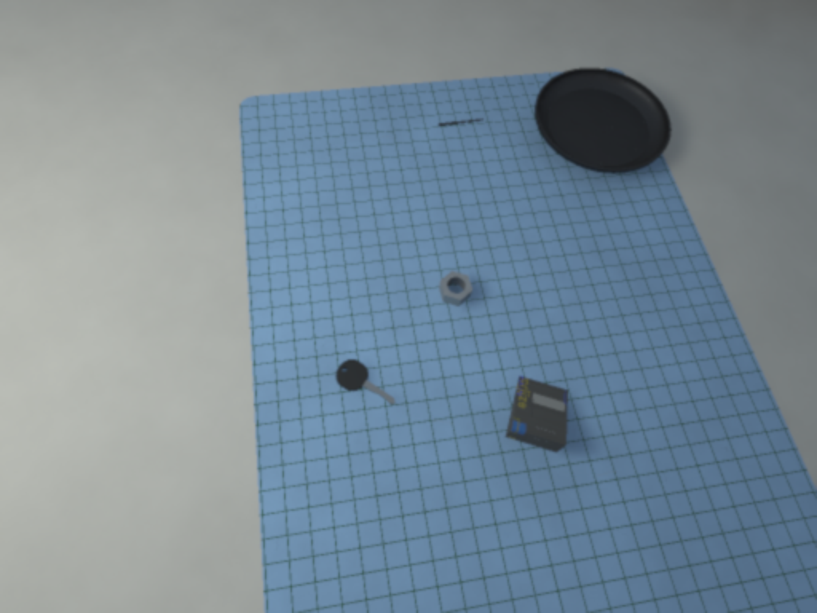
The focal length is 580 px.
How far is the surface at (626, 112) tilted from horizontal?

0 degrees

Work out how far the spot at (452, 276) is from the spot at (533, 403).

13 centimetres

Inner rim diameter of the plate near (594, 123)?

14 centimetres

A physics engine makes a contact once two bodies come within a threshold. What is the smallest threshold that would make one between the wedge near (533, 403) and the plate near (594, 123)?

23 centimetres

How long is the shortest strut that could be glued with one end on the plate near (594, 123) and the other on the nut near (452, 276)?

17 centimetres

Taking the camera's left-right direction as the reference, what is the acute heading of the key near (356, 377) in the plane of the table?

33 degrees

